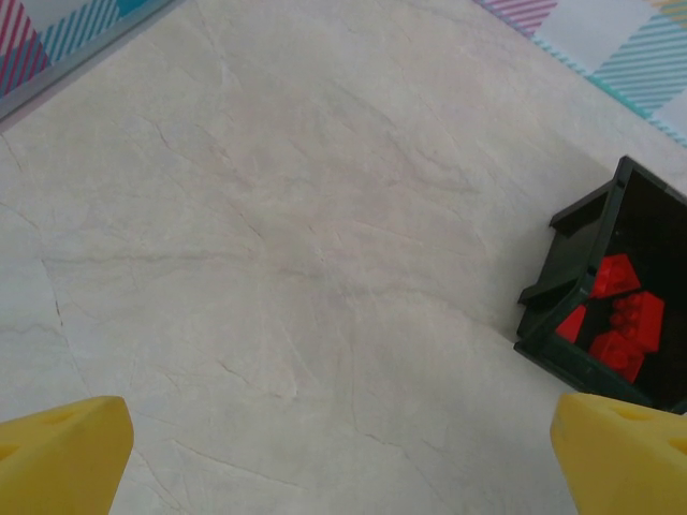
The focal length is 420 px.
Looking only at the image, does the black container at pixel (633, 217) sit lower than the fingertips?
no
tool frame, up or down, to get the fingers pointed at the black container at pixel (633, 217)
down
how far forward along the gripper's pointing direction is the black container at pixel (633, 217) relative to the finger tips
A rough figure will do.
approximately 281 millimeters
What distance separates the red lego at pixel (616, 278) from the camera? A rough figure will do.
approximately 364 millimeters
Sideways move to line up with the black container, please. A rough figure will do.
264 millimeters right
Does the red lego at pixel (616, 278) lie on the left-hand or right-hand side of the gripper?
right
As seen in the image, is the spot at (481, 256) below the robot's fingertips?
no
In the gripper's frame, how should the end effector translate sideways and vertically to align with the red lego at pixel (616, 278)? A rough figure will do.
243 millimeters right; 102 millimeters down
